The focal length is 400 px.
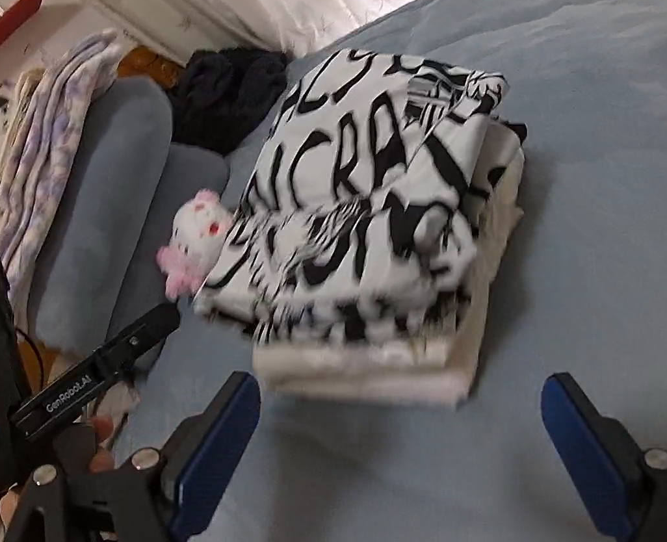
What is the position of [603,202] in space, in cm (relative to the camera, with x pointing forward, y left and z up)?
(25.2, -20.4, 5.4)

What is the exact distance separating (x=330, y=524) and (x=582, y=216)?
0.322 meters

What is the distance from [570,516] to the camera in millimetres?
173

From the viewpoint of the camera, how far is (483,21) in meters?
0.506

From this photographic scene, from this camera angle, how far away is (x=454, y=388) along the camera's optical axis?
0.260 meters

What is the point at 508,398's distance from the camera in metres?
0.244

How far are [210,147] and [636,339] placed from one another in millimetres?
1202

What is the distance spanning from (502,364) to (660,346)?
11.3cm

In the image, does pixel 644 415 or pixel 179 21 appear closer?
pixel 644 415

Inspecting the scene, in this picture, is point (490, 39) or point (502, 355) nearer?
point (502, 355)

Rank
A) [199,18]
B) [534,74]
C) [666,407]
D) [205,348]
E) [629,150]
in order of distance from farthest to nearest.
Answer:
[199,18] → [205,348] → [534,74] → [629,150] → [666,407]

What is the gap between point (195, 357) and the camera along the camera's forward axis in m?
0.602

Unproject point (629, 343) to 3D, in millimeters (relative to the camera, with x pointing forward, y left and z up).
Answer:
(201, -186, -48)

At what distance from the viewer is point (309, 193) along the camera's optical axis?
1.101 feet

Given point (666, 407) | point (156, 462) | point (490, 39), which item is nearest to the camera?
point (156, 462)

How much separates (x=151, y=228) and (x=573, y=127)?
82.2cm

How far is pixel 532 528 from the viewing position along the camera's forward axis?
18.6 cm

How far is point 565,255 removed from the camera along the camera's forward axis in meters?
0.259

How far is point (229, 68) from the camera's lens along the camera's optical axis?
1145 millimetres

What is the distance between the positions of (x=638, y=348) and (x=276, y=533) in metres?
0.339

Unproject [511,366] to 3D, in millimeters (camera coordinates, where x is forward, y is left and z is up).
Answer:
(254, -123, -68)

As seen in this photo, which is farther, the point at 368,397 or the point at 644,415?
the point at 368,397

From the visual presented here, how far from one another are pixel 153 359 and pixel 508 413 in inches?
27.65
